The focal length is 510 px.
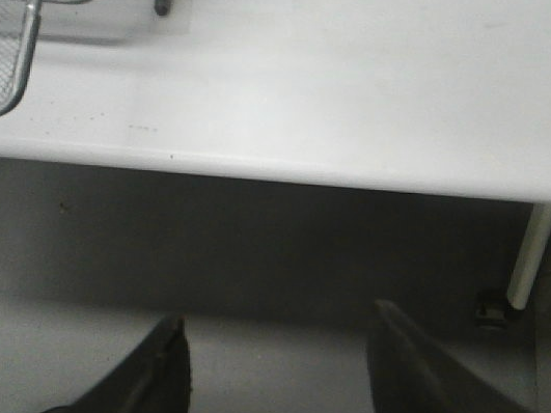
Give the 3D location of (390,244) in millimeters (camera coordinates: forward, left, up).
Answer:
(1099, -247, -81)

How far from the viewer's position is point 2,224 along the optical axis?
114.0cm

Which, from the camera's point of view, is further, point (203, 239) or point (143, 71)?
point (203, 239)

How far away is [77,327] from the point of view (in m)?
1.072

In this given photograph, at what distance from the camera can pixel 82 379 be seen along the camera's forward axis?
1040 mm

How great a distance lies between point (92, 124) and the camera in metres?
0.365

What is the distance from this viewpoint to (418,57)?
37.6cm

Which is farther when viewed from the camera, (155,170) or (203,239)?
(203,239)

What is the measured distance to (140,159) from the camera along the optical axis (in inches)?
14.19

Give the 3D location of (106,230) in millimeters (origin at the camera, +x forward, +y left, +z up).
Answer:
(1128, 373, -54)

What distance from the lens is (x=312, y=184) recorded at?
0.362 meters

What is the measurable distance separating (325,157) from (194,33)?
0.451 ft

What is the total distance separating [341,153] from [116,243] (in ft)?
2.845

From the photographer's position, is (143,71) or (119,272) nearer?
(143,71)

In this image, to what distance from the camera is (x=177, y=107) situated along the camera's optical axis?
0.368m

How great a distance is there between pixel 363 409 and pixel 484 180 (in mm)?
779

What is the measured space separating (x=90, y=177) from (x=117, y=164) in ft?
2.797

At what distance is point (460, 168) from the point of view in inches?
13.88

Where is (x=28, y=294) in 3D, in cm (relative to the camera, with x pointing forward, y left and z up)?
(109.4, 52.7, -18.7)

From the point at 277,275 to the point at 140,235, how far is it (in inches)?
12.39

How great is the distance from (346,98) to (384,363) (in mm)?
296
